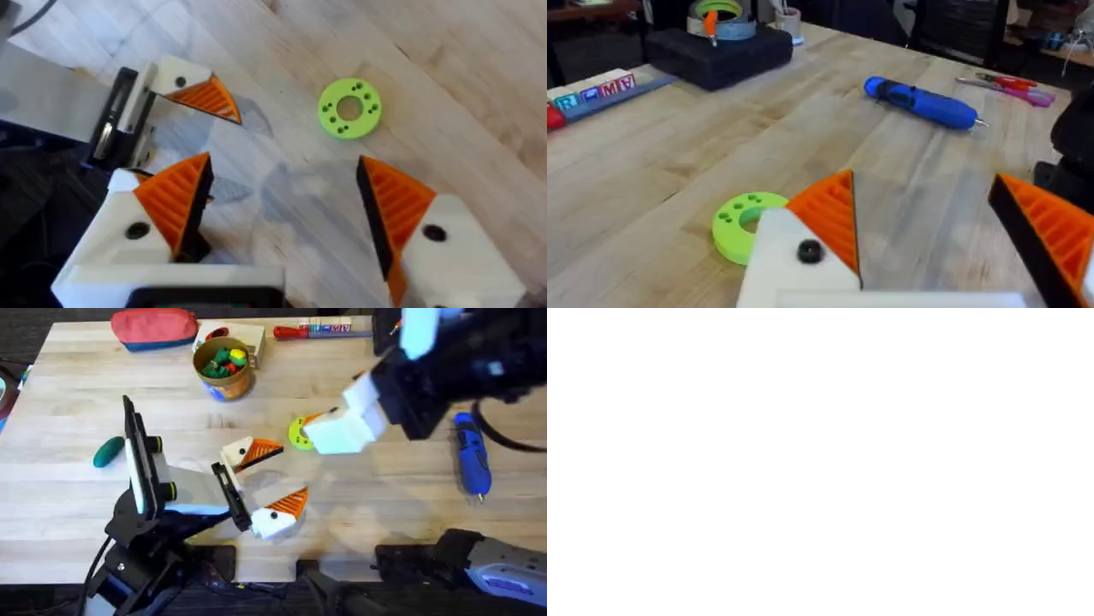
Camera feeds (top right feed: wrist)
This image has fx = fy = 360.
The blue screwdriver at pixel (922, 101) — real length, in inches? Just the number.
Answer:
8.9
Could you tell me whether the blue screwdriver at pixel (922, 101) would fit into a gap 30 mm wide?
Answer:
Nope
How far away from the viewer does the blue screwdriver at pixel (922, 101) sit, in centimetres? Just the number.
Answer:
60.6
